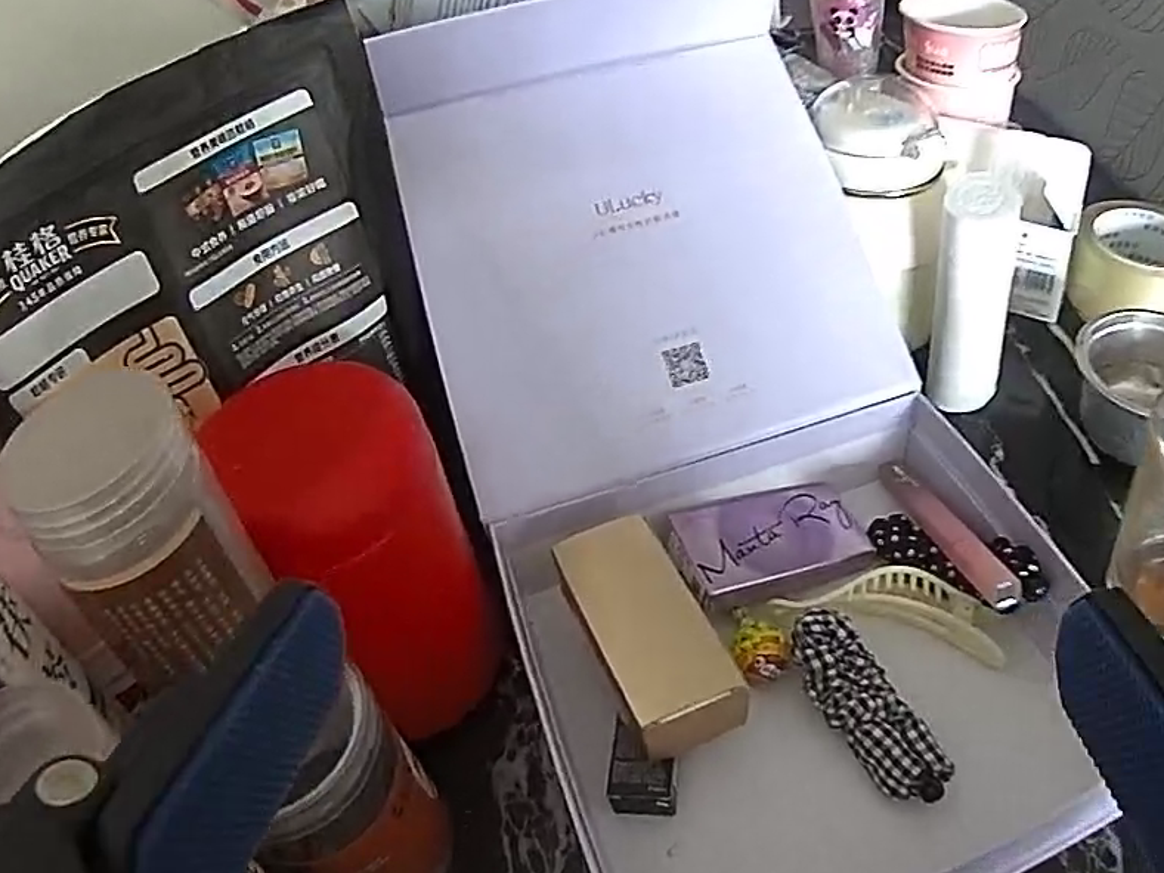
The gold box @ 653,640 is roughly 4.5 cm across.
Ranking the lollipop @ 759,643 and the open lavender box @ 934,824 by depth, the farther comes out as the lollipop.
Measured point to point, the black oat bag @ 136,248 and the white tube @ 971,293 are 40.7 cm apart.
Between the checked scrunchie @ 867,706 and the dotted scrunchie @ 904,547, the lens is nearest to the checked scrunchie.
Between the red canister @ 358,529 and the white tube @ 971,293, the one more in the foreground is the red canister.
